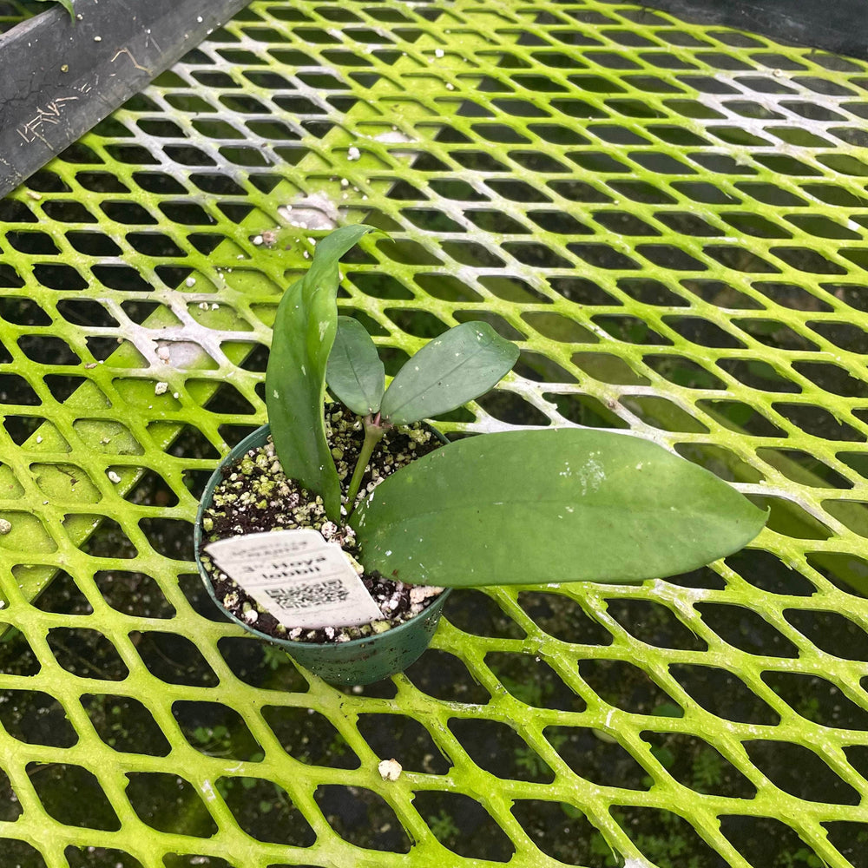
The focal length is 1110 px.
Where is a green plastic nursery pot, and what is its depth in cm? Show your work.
Position in the image: (339, 654)
Opposite edges: (204, 497), (397, 672)
Size in the image = √((397 − 204)² + (672 − 497)²) = 261 px
Actual size ≈ 8.7 cm
Depth = focal length × actual size / size in the image = 1110 × 8.7 / 261 = 37.0 cm
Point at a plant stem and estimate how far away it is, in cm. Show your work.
Position in the image: (364, 457)
Opposite edges: (347, 511), (378, 413)
Size in the image = √((378 − 347)² + (511 − 413)²) = 103 px
Actual size ≈ 3.2 cm
Depth = focal length × actual size / size in the image = 1110 × 3.2 / 103 = 34.5 cm
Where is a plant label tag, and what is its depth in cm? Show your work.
Position in the image: (297, 577)
Opposite edges: (212, 542), (382, 614)
Size in the image = √((382 − 212)² + (614 − 542)²) = 185 px
Actual size ≈ 5.2 cm
Depth = focal length × actual size / size in the image = 1110 × 5.2 / 185 = 31.2 cm
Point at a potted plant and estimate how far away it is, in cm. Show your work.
Position in the image: (430, 490)
Opposite edges: (221, 469), (764, 521)
Size in the image = √((764 − 221)² + (521 − 469)²) = 545 px
Actual size ≈ 15.9 cm
Depth = focal length × actual size / size in the image = 1110 × 15.9 / 545 = 32.4 cm
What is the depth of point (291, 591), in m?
0.32
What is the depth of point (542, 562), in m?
0.29
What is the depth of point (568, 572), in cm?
29.0
